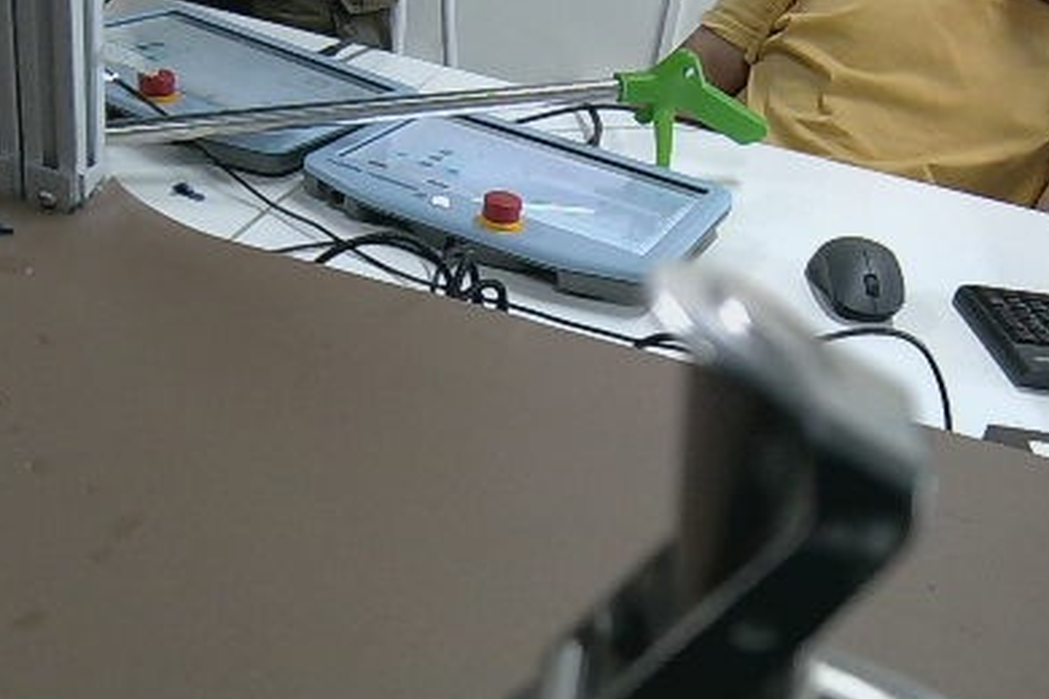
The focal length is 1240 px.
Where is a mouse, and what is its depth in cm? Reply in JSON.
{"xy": [851, 270], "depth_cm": 97.7}
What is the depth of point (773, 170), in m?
1.206
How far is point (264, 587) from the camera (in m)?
0.443
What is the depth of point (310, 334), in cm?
59.5
